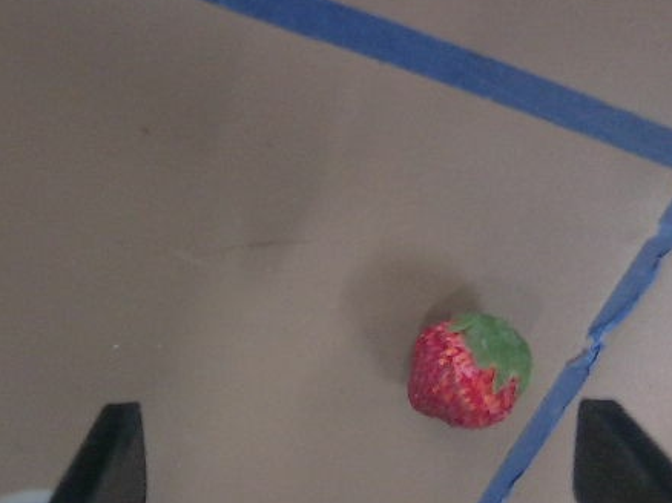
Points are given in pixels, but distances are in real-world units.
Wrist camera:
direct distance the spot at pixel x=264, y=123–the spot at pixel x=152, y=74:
3cm
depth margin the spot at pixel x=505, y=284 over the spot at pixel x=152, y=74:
4cm
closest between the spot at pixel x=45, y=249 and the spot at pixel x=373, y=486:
the spot at pixel x=45, y=249
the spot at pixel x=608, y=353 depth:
23cm
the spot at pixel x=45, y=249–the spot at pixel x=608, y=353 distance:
17cm
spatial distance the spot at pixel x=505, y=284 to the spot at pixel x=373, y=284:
4cm
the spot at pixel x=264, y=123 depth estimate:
18cm
